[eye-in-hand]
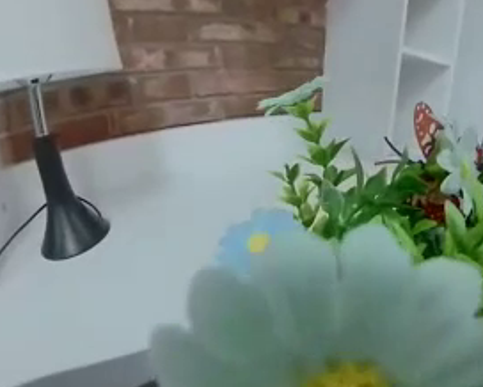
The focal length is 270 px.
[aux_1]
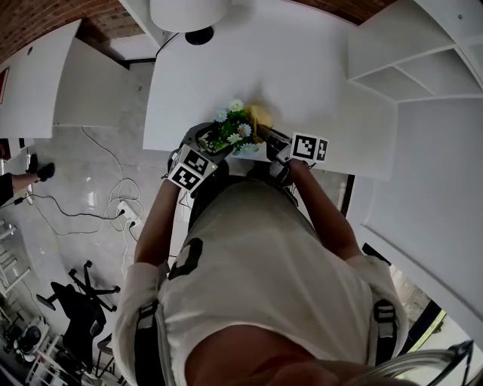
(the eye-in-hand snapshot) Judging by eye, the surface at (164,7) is 527 mm from the camera.
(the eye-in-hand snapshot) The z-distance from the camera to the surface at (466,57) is 624 mm.
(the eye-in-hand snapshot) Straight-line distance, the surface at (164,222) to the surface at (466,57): 992 mm.
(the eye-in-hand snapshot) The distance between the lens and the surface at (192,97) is 623 mm.
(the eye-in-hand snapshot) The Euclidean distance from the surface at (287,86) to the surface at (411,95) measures 381 mm.
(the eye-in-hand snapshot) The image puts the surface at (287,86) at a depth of 712 mm.
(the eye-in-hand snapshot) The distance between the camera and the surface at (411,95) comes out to 670 mm.
